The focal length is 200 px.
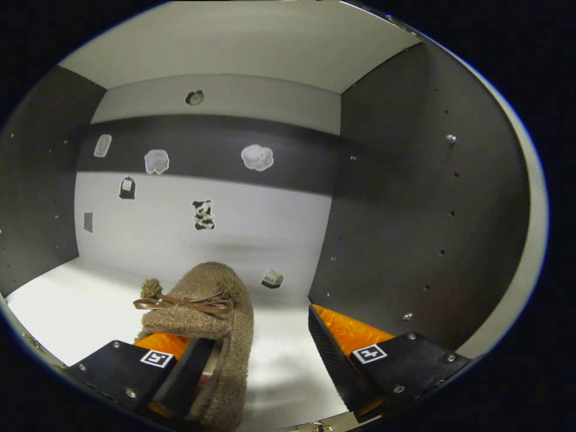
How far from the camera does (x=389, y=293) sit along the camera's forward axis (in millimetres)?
166

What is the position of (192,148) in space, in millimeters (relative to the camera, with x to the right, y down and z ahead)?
(-151, -128, 270)

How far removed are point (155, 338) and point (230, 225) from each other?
24.5 cm

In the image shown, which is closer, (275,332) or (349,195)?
(275,332)

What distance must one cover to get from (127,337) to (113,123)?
16.39 inches

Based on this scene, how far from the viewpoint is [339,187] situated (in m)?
0.326

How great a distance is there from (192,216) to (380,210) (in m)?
0.278

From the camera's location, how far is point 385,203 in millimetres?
203

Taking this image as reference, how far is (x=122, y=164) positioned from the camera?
23.7cm

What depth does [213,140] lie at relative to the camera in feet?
0.907

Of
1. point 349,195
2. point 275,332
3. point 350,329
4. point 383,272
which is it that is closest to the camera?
point 350,329

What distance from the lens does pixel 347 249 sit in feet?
0.891

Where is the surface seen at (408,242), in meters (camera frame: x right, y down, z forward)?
(0.117, 0.027, 0.157)

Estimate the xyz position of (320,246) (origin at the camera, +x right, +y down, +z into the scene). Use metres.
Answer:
(0.063, 0.066, 0.359)

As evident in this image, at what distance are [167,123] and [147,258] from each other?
282 millimetres

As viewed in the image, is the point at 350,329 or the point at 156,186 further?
the point at 156,186

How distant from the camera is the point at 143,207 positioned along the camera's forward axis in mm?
264

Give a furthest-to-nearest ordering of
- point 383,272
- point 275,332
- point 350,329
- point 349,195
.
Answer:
point 349,195 → point 275,332 → point 383,272 → point 350,329

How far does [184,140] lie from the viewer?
0.864 ft

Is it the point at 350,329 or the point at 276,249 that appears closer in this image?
the point at 350,329

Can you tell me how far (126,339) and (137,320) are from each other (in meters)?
0.048

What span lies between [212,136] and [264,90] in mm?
138

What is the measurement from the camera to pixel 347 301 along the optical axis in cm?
23.6
